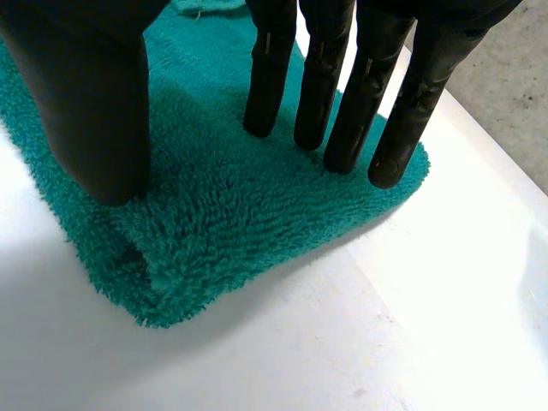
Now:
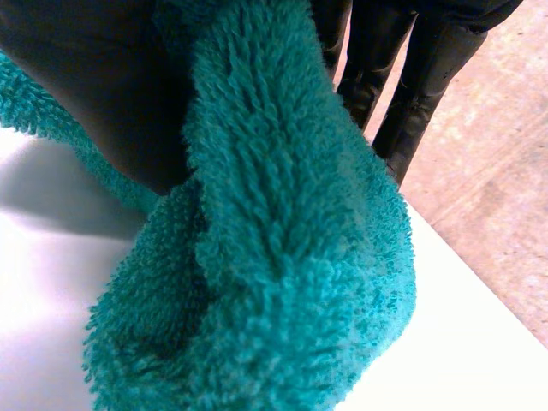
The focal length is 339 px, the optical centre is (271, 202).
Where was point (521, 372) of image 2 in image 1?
[457, 143]
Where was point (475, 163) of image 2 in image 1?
out of view
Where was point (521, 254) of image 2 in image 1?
[487, 64]
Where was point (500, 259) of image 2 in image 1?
[469, 72]
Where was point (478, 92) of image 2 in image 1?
out of view
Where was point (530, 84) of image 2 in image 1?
out of view
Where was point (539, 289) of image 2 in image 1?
[497, 93]
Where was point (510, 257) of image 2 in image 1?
[478, 68]
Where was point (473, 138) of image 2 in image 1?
out of view
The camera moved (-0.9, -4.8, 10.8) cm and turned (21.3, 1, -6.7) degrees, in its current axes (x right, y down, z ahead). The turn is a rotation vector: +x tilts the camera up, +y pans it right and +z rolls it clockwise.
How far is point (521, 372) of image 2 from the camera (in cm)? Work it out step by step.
Match in image 1: (457, 143)
Lens distortion: small
With the camera's turn undone = (457, 143) rotated by (-21.3, -1, 6.7) degrees = (451, 292)
Disparity in y = 292 - 372 = -80 px
Pixels from centre = 292 - 202 = 90 px
Depth = (focal length · move down - pixels from centre · move ahead) / disparity = (339 · (-4.8) - 90 · 10.8) / (-80) = (-1627.2 - 972) / (-80) = -2599.2 / (-80) = 32.5 cm
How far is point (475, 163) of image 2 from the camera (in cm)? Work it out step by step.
Match in image 1: out of view, so can't triangulate
Depth by eye ≈ 56.8 cm
